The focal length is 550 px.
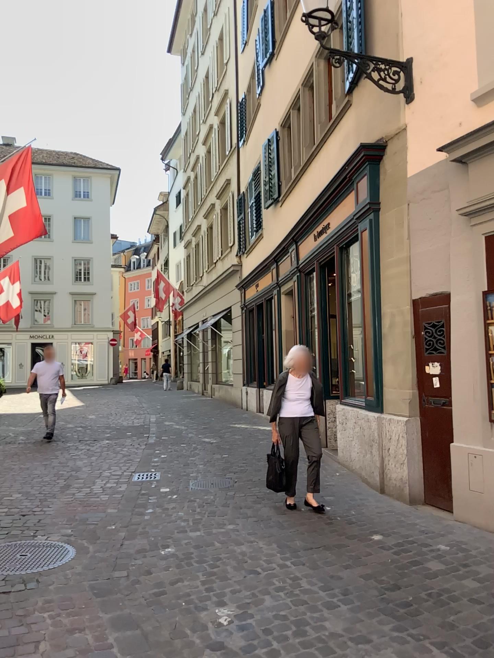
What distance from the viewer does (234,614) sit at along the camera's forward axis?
3.03m

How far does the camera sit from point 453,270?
4.58m

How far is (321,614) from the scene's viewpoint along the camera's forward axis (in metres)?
2.97

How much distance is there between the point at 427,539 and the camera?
4.00 meters

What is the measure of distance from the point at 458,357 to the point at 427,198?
143 cm

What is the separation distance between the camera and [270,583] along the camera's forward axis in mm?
3396

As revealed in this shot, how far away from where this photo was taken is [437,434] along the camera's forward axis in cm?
473

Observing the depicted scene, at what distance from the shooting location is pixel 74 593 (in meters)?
3.30

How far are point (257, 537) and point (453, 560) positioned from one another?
1.42m

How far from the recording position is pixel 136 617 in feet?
9.97

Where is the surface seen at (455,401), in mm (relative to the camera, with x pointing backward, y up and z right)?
(-4508, -608, 1705)

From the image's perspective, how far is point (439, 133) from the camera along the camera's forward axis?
4758 mm

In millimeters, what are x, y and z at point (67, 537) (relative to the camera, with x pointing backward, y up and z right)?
(-4301, -1650, -1421)

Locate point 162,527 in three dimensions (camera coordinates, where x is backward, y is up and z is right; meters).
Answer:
(-4.54, -1.66, -0.71)
